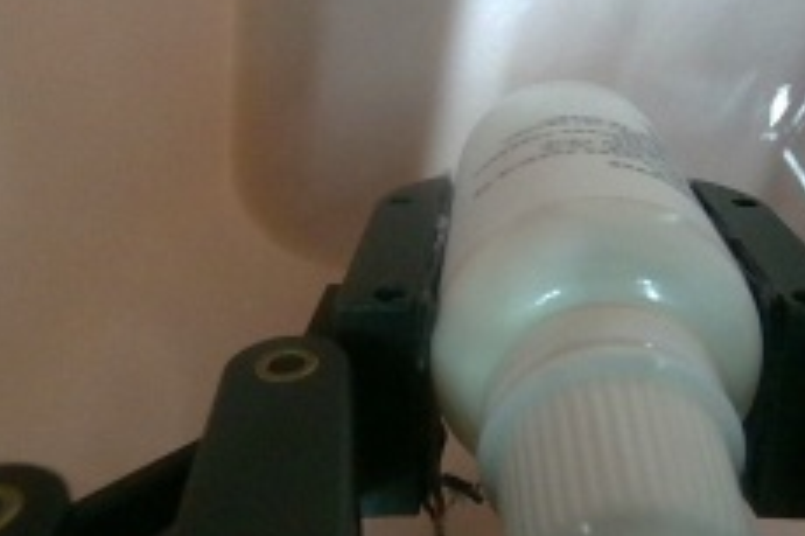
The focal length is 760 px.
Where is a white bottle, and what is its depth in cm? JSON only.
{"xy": [596, 334], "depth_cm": 6.7}
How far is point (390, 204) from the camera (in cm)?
10.2
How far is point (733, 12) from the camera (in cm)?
11.9
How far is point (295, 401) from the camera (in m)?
0.067
